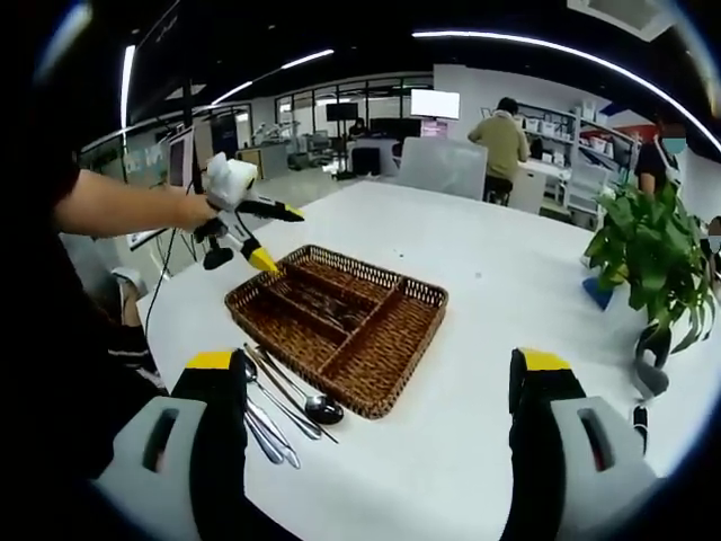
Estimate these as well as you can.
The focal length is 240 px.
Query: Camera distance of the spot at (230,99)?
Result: 182.4 in
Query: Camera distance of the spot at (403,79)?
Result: 174.9 in
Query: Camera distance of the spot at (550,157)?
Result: 129.5 in
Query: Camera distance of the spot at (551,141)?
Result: 125.3 in
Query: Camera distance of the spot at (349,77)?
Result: 185.7 in
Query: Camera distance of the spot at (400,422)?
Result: 10.1 in
